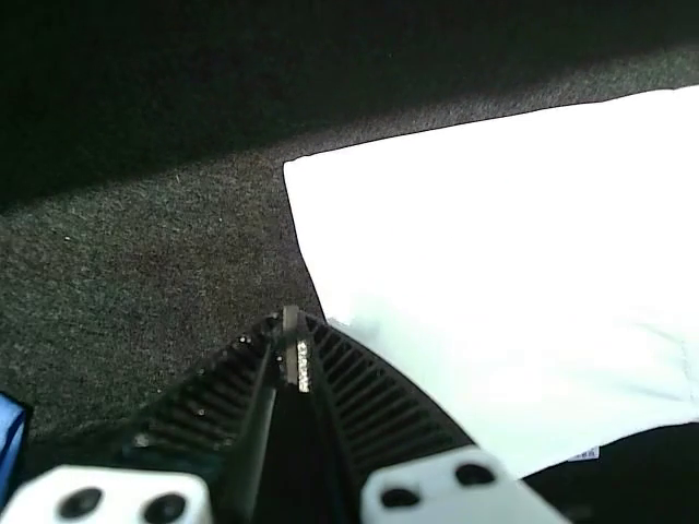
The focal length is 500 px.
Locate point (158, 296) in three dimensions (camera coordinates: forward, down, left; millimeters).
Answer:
(209, 17, 75)

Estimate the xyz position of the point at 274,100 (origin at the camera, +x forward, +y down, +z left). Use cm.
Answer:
(19.0, -5.9, 2.4)

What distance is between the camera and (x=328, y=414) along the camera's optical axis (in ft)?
0.314

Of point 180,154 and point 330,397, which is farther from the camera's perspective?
point 180,154

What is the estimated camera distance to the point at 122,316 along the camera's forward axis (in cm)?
21.1

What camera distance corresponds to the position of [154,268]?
0.206 metres

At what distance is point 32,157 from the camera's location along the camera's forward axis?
0.196 m

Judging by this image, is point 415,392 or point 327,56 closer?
point 415,392

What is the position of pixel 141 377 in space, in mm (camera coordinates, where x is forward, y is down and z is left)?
(217, 53, 85)

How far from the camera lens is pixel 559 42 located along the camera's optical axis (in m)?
0.184

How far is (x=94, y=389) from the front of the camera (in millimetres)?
218

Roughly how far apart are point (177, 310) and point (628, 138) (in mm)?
190

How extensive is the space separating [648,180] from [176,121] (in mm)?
181

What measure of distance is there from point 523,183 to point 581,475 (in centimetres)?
13.1

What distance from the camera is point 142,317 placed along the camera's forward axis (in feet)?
0.694

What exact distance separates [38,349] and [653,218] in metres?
0.256

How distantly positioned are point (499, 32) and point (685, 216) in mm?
100

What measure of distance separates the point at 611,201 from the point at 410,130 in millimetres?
81

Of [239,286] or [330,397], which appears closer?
[330,397]

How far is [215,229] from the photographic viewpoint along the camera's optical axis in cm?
20.2

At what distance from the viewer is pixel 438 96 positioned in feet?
0.616
